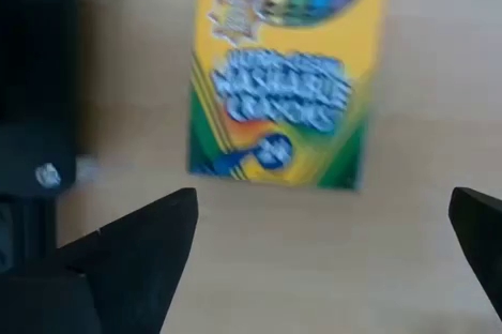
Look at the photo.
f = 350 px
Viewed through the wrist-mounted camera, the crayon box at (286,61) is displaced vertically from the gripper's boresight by 4.0 centimetres up.
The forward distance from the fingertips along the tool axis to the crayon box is 4.5 centimetres.
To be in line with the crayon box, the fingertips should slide 1.0 centimetres to the left.
